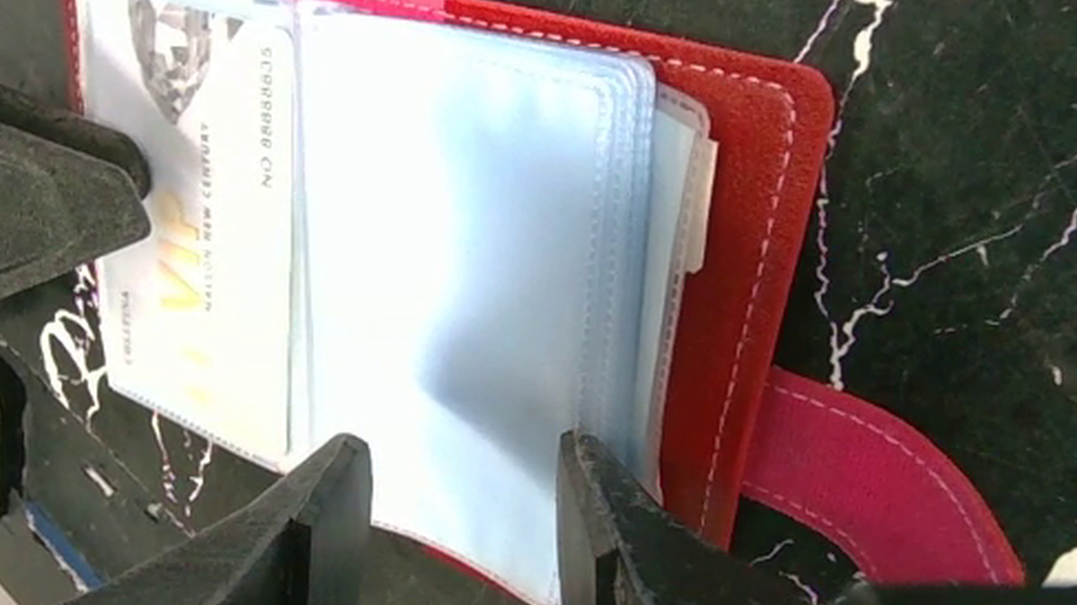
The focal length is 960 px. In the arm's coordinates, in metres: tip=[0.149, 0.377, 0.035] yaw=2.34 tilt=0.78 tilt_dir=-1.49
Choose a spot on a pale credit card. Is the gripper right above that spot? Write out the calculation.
Pale credit card: pixel (190, 80)
Where the gripper would land: (503, 426)
Error right in the picture: about -0.069 m
Error up in the picture: about 0.050 m
Picture right, in the arm's axes = (cos(yaw), sin(yaw)) = (cos(2.34), sin(2.34)) = (-0.696, 0.718)
Picture up, in the arm's axes = (-sin(yaw), cos(yaw)) = (-0.718, -0.696)
Move = error right * picture right + error up * picture up = -0.069 * (-0.696, 0.718) + 0.050 * (-0.718, -0.696) = (0.012, -0.084) m
Goal = tip + move = (0.149, 0.377) + (0.012, -0.084) = (0.161, 0.293) m
Distance to move = sqrt(0.012^2 + (-0.084)^2) = 0.085 m
Lined up (within 0.02 m)? 0.085 >= 0.02, so no
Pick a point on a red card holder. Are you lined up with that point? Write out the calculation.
Red card holder: pixel (762, 96)
Where the gripper would land: (503, 426)
Error right in the picture: about 0.037 m
Error up in the picture: about 0.056 m
Picture right, in the arm's axes = (cos(yaw), sin(yaw)) = (cos(2.34), sin(2.34)) = (-0.696, 0.718)
Picture up, in the arm's axes = (-sin(yaw), cos(yaw)) = (-0.718, -0.696)
Move = error right * picture right + error up * picture up = 0.037 * (-0.696, 0.718) + 0.056 * (-0.718, -0.696) = (-0.066, -0.012) m
Goal = tip + move = (0.149, 0.377) + (-0.066, -0.012) = (0.083, 0.365) m
Distance to move = sqrt((-0.066)^2 + (-0.012)^2) = 0.067 m
Lined up (within 0.02 m)? 0.067 >= 0.02, so no
